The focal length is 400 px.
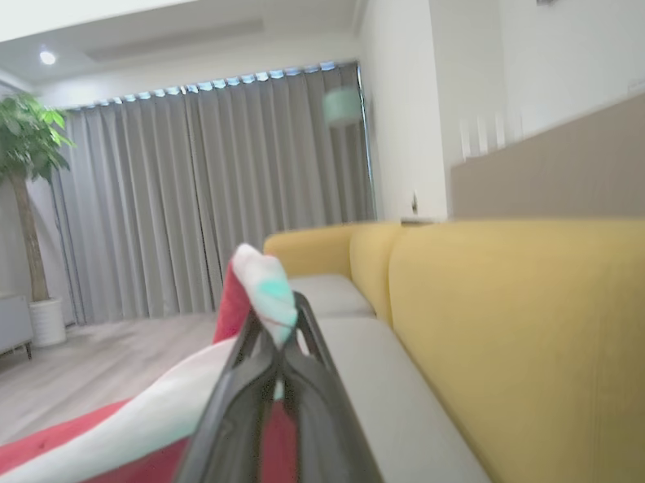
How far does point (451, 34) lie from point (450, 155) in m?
0.47

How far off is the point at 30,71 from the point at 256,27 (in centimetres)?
201.1

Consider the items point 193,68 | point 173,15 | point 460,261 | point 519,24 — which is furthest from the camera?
point 193,68

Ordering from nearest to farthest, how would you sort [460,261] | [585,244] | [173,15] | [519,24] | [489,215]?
[585,244] → [460,261] → [489,215] → [519,24] → [173,15]

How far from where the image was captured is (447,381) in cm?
86.6

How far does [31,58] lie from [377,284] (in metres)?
3.40

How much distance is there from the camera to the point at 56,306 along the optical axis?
2799 millimetres

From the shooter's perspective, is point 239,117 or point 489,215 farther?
point 239,117

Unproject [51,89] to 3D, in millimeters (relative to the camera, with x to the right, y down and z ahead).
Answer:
(-2455, -1400, 3465)

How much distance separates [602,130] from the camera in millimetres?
846

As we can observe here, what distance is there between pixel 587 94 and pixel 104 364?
2.58 metres

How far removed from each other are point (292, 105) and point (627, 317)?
3390mm

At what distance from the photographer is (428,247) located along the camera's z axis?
3.582 ft

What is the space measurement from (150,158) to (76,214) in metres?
0.86

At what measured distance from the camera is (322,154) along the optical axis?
3.55 meters

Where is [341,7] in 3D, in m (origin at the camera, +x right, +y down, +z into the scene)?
(0.135, -1.767, 3.189)

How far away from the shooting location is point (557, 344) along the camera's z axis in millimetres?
497

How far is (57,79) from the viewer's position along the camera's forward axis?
3465 mm

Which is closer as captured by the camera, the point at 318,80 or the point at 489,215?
the point at 489,215

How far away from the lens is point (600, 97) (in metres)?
1.19

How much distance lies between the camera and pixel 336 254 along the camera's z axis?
2.71 meters

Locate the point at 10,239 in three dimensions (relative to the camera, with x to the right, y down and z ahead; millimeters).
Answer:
(-2403, -27, 2835)

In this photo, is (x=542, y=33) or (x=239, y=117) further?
(x=239, y=117)
